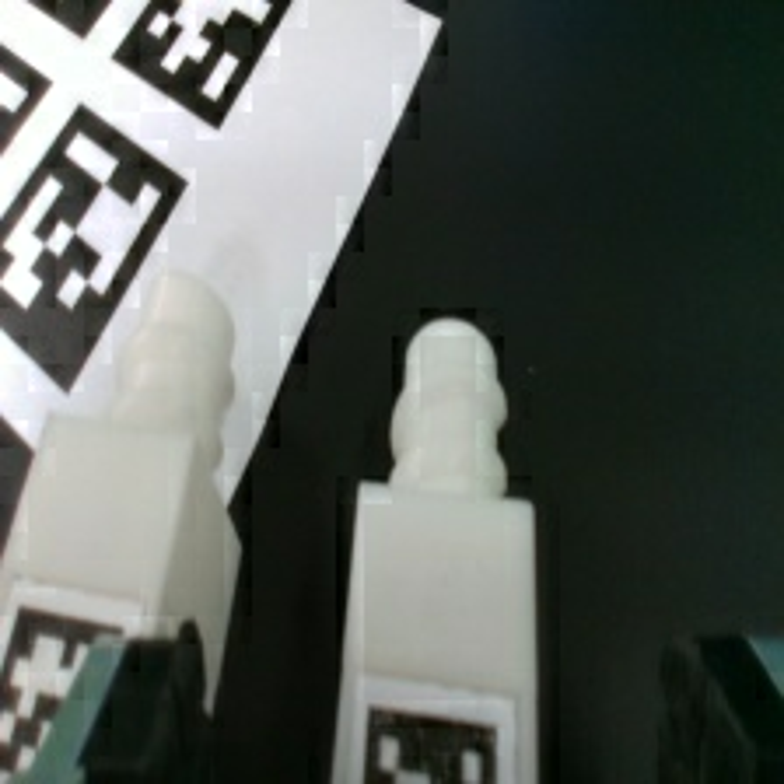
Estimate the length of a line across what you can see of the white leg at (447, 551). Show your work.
Actual size ≈ 2.9 cm
Edge pixels: (351, 551), (533, 551)
Size in the image = 533 − 351 = 182 px
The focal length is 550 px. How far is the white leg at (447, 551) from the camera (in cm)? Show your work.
Depth = focal length × actual size ÷ size in the image = 550 × 2.9 ÷ 182 = 8.8 cm
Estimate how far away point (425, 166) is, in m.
0.161
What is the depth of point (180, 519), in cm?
9.8
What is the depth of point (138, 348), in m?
0.115
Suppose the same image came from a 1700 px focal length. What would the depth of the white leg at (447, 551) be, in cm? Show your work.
Depth = focal length × actual size ÷ size in the image = 1700 × 2.9 ÷ 182 = 27.1 cm
